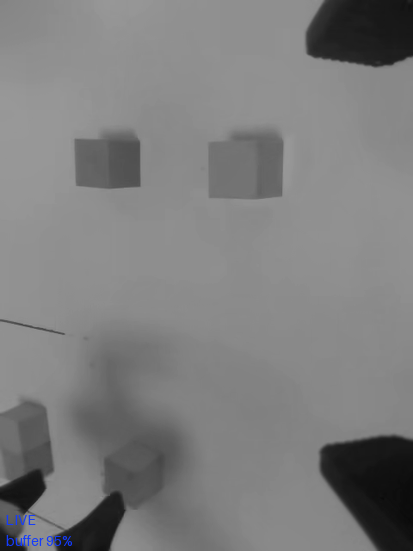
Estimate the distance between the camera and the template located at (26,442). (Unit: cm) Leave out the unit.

59.5

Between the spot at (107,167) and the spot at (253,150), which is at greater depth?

spot at (107,167)

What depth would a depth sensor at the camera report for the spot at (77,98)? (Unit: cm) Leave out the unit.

50.0

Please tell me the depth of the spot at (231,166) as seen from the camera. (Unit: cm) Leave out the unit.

36.5

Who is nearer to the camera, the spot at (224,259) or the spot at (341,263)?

spot at (341,263)

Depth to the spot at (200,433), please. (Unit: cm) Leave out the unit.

47.5

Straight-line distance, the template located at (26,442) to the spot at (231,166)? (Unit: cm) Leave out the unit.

41.8

